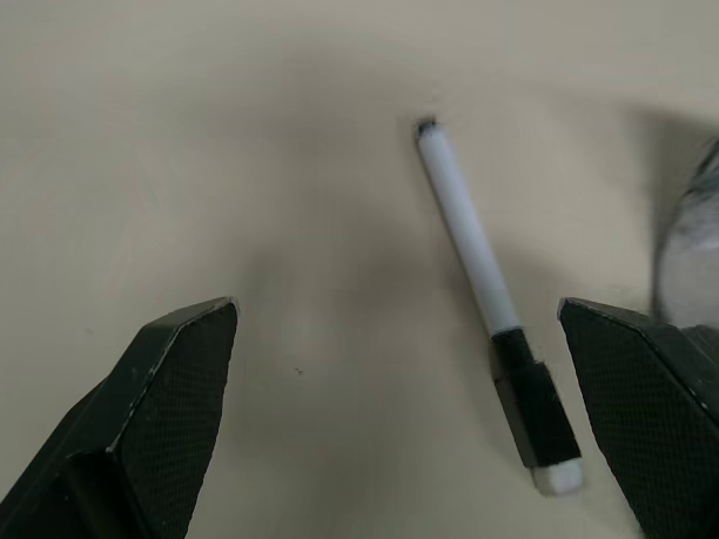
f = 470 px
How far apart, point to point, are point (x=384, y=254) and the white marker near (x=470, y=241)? 1.0 in.
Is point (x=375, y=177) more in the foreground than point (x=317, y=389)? Nope.
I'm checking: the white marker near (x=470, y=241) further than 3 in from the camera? Yep.
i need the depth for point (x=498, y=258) 5.5 in.
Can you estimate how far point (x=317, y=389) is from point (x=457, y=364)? 1.5 in.
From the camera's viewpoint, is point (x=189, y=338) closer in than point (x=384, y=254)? Yep.
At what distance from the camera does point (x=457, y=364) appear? 5.0 in.
